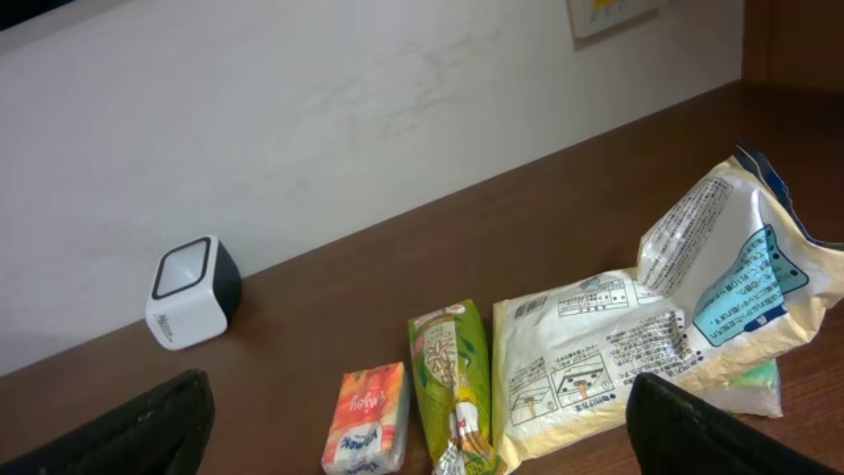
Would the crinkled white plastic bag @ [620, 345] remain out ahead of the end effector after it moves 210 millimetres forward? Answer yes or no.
no

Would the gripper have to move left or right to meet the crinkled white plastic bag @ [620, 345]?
right

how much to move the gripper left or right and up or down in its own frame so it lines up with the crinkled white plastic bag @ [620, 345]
right: 105 millimetres and down: 73 millimetres

